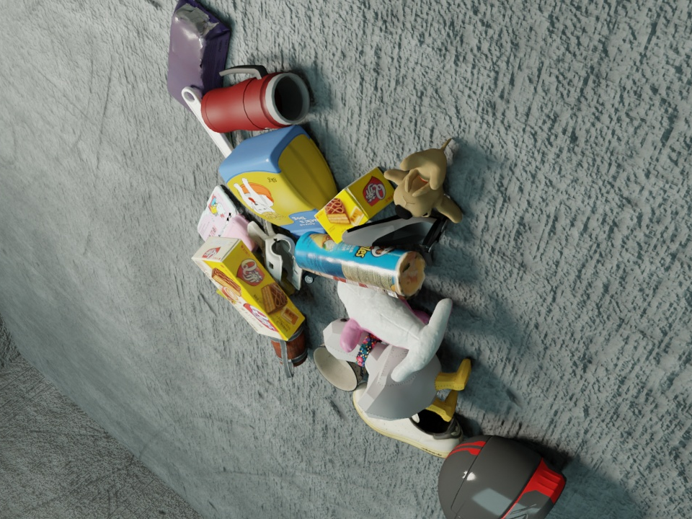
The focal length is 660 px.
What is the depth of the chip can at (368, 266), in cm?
107.9
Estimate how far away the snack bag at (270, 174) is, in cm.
113.4
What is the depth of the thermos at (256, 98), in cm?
106.7
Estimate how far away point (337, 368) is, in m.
1.323
